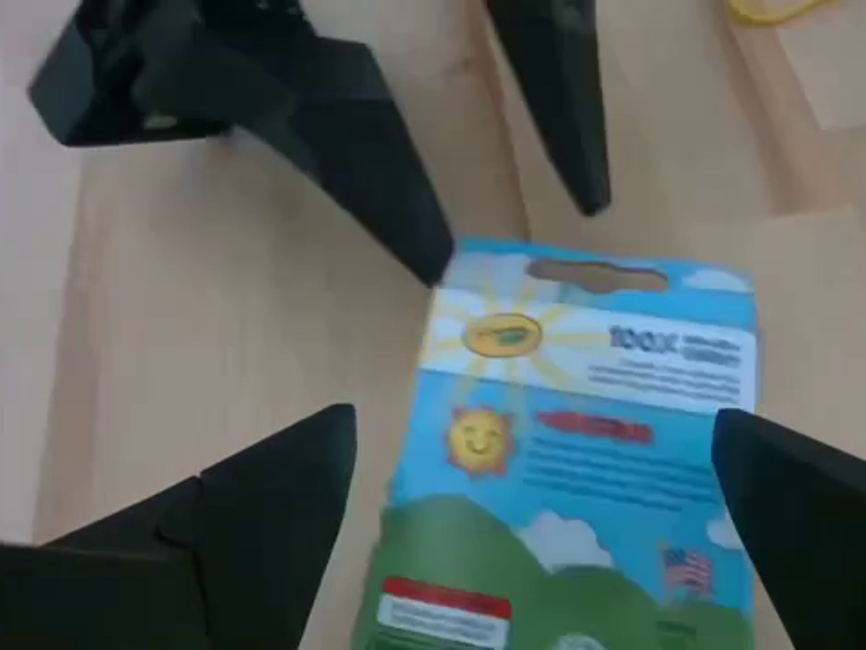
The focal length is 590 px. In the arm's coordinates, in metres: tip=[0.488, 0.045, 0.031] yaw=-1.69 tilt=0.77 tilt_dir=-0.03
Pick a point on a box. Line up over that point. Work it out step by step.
Box: pixel (576, 459)
Where the gripper would land: (545, 444)
Error right in the image ≈ 0.006 m
Error up in the image ≈ -0.003 m
Image right, in the arm's axes = (cos(yaw), sin(yaw)) = (cos(-1.69), sin(-1.69)) = (-0.119, -0.993)
Image up, in the arm's axes = (-sin(yaw), cos(yaw)) = (0.993, -0.119)
Move = error right × image right + error up × image up = 0.006 × (-0.119, -0.993) + (-0.003) × (0.993, -0.119) = (-0.004, -0.006) m
Target = tip + move = (0.488, 0.045) + (-0.004, -0.006) = (0.484, 0.039) m
Length of the move = √((-0.004)² + (-0.006)²) = 0.007 m
Lined up to begin with (within 0.02 m)? 0.007 < 0.02, so yes
